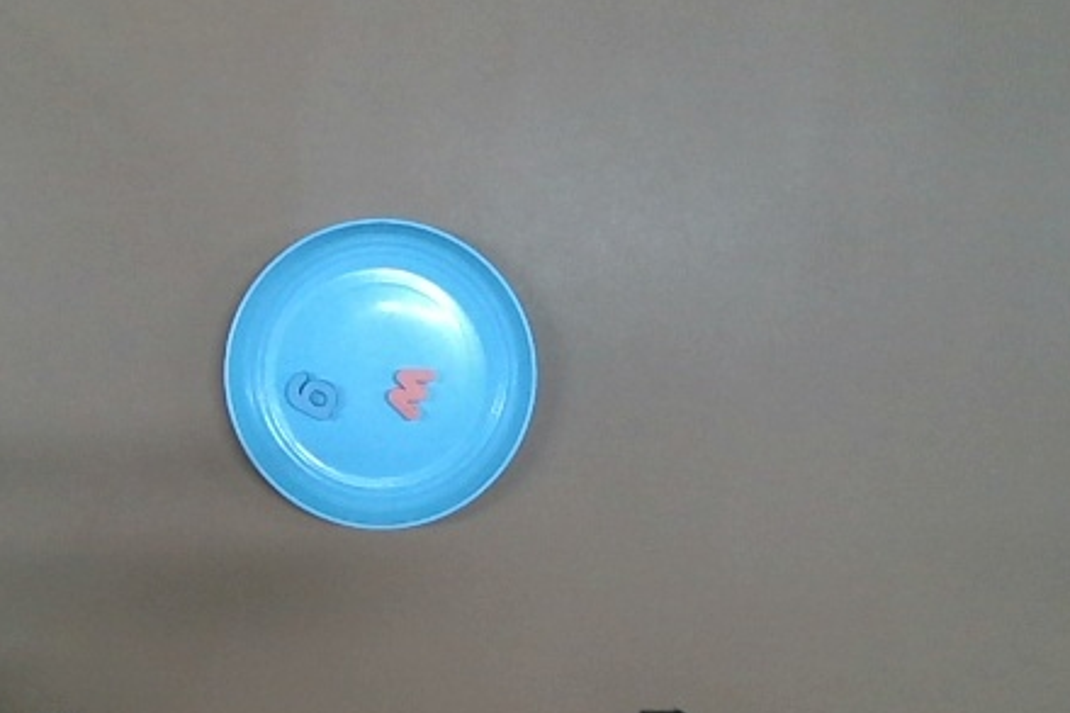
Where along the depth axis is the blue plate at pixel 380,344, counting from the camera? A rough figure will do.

about 61 centimeters

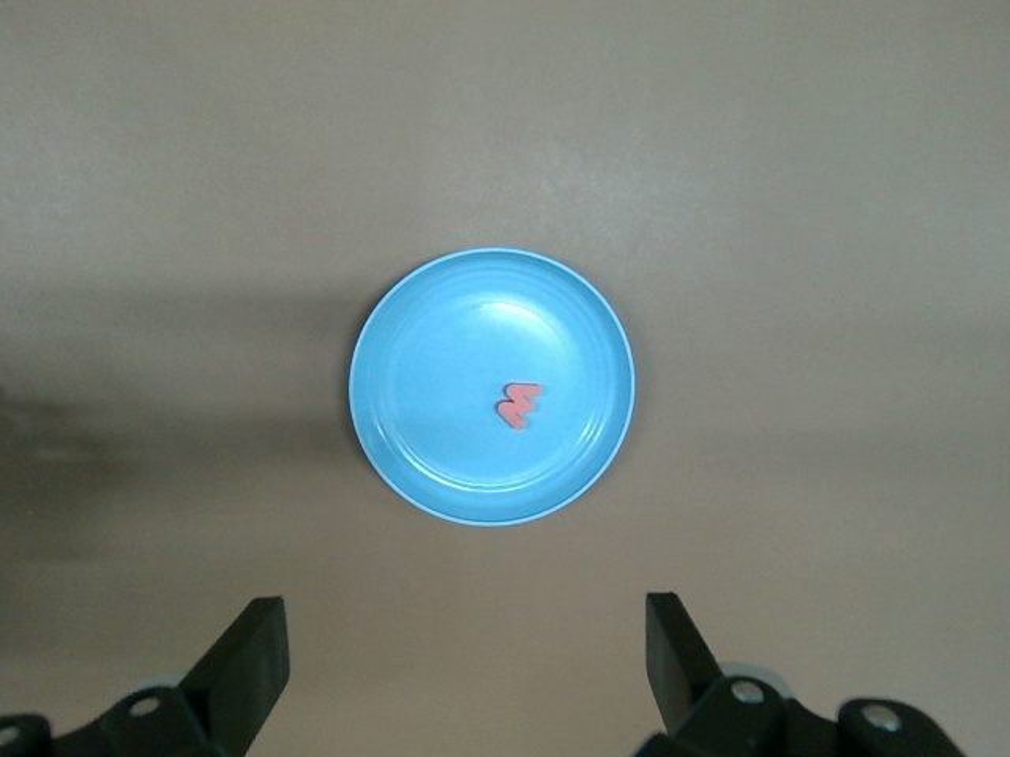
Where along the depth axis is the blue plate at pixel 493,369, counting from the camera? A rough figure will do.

about 43 centimeters

